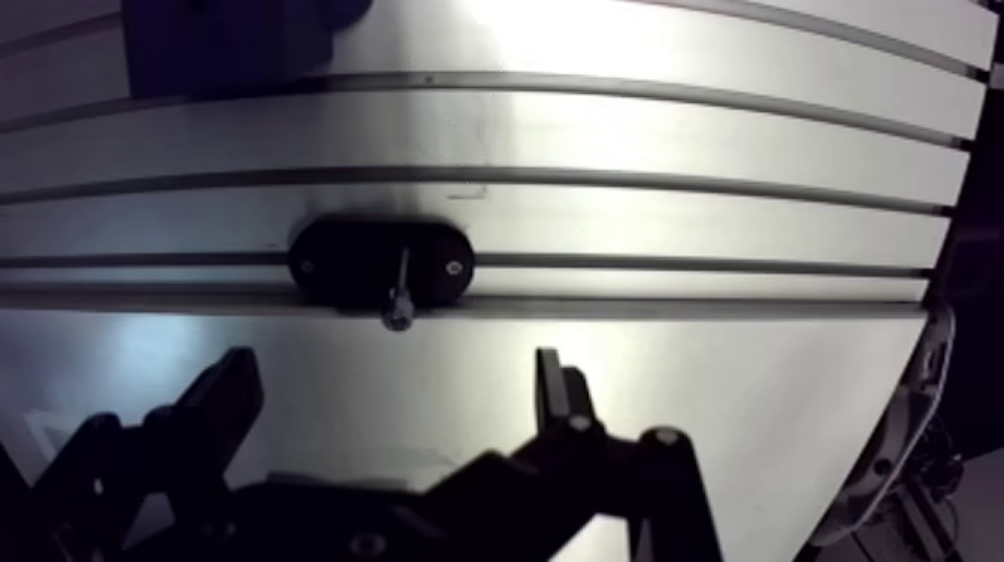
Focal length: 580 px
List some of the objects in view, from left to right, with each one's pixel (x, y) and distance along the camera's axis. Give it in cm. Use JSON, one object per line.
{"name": "black oval mounting plate", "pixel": [342, 262], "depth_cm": 30.5}
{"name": "silver metal bolt", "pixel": [401, 314], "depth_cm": 27.5}
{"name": "silver metal bolt", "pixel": [668, 437], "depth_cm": 11.8}

